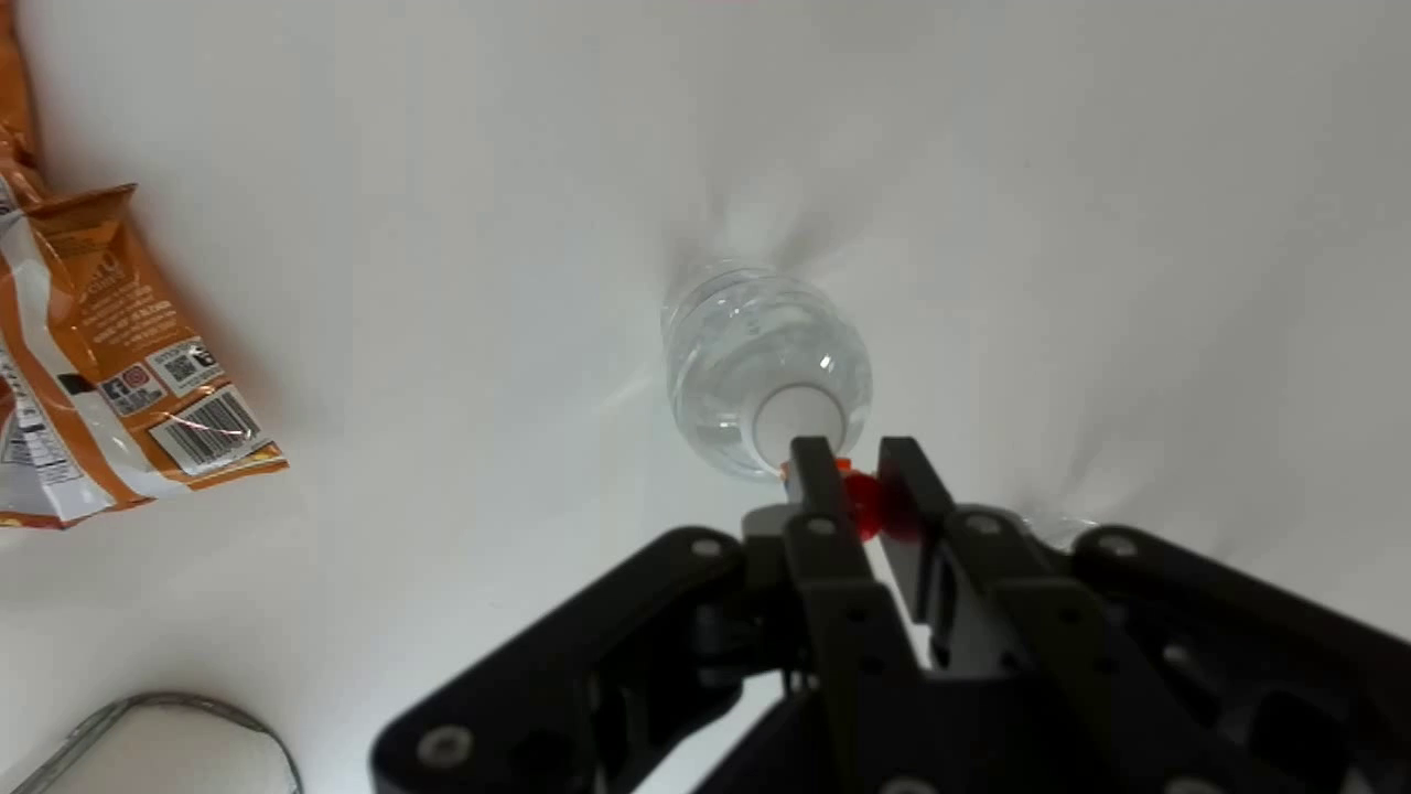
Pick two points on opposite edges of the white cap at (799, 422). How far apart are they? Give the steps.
Physical size ~ 2.4 cm
Edges: (751, 435), (843, 411)
Apparent size = sqrt((843 - 751)**2 + (435 - 411)**2) = 95 px
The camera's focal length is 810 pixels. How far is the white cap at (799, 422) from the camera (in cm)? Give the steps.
Depth = focal length * physical size / apparent size = 810 * 2.4 / 95 = 20.5 cm
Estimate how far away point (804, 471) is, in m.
0.153
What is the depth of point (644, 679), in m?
0.105
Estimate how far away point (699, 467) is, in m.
0.411
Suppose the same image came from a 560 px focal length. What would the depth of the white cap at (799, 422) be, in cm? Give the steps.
Depth = focal length * physical size / apparent size = 560 * 2.4 / 95 = 14.1 cm
